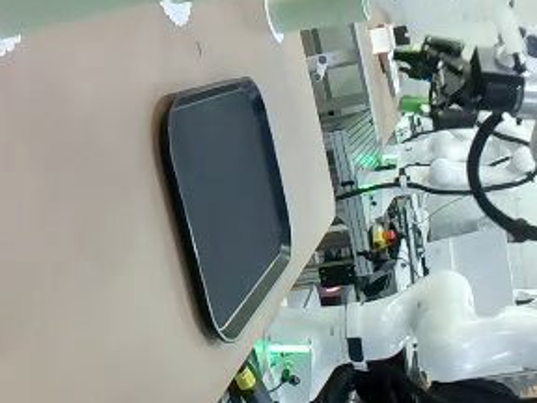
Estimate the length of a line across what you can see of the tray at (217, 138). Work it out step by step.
Actual size ≈ 26.4 cm
Edge pixels: (204, 89), (254, 313)
Size in the image = sqrt((254 - 204)^2 + (313 - 89)^2) = 230 px
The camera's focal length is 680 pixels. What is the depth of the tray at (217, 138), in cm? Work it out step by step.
Distance from the camera = focal length * actual size / size in the image = 680 * 26.4 / 230 = 78.1 cm
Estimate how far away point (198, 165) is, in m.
0.704
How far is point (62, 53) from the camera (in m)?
0.493
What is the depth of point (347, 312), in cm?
123.4
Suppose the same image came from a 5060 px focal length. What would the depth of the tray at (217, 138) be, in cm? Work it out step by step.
Distance from the camera = focal length * actual size / size in the image = 5060 * 26.4 / 230 = 580.8 cm
